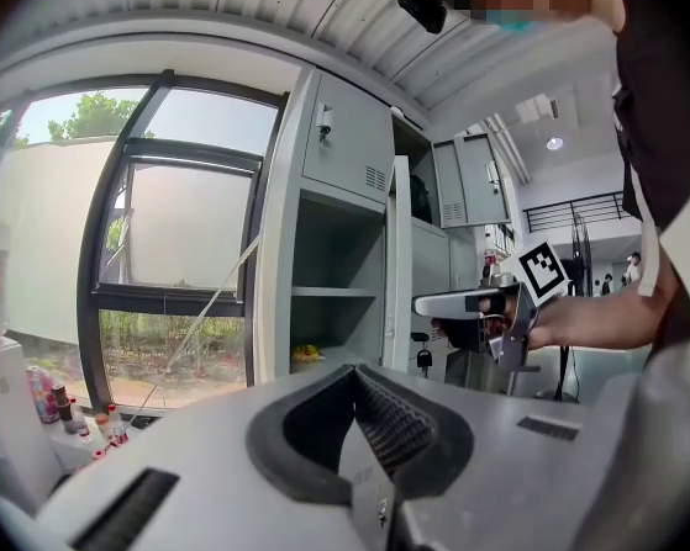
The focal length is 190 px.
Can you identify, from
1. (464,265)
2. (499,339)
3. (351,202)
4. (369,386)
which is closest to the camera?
(369,386)

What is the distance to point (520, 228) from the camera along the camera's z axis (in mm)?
3629

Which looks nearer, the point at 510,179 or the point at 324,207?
the point at 324,207

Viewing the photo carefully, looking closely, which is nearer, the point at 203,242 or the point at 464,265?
the point at 464,265

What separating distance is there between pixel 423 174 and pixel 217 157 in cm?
113.7

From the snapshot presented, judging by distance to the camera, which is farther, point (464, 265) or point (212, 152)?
point (212, 152)

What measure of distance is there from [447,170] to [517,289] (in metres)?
0.711

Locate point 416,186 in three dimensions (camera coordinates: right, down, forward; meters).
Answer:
(0.268, -0.336, 0.636)

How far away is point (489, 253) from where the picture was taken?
904 mm

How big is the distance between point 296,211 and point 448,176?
65.6 cm

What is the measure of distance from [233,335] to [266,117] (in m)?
1.465

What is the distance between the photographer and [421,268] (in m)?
0.568

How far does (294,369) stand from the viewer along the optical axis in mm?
433

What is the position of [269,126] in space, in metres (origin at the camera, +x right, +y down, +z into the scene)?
(-0.527, -1.037, 1.043)

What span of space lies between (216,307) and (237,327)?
6.86 inches

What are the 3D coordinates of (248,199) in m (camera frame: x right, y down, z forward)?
(-0.570, -0.452, 0.991)

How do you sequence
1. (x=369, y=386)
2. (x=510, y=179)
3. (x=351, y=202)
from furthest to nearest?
(x=510, y=179) > (x=351, y=202) > (x=369, y=386)

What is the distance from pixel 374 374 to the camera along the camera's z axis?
0.317 ft

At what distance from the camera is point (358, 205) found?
453 millimetres

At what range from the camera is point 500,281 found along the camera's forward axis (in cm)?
17.9

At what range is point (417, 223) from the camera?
1.881ft

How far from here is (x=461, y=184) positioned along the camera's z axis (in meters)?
0.622

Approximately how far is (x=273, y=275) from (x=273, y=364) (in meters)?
0.176
